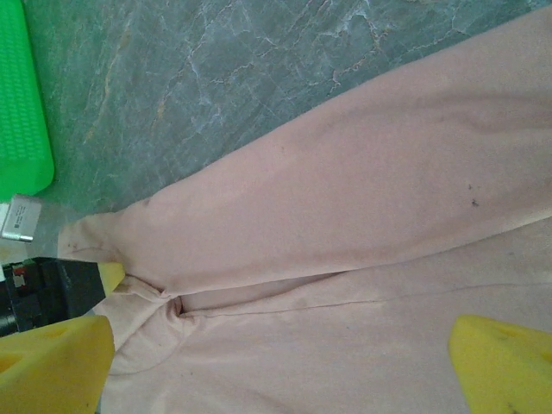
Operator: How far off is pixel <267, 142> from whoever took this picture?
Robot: It's roughly 244 millimetres from the lens.
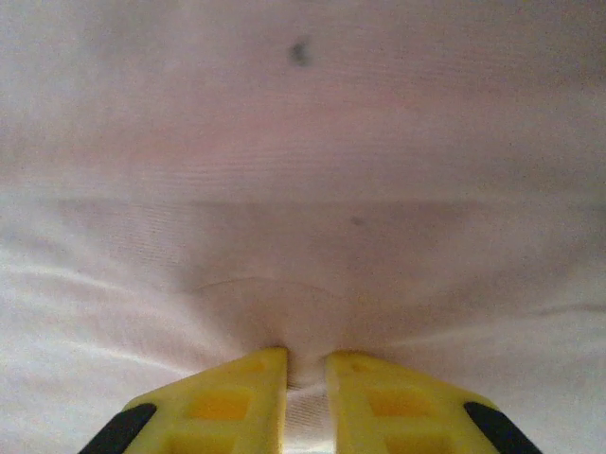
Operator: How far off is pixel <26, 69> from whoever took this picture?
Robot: It's roughly 75 millimetres from the lens.
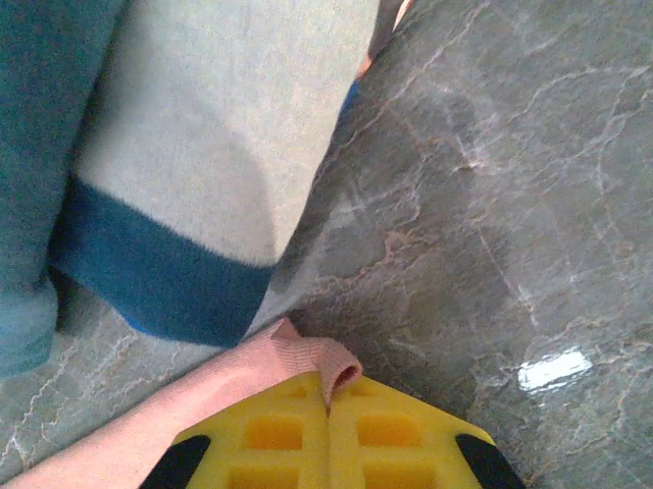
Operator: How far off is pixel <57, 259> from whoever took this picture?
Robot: It's roughly 84 millimetres from the lens.
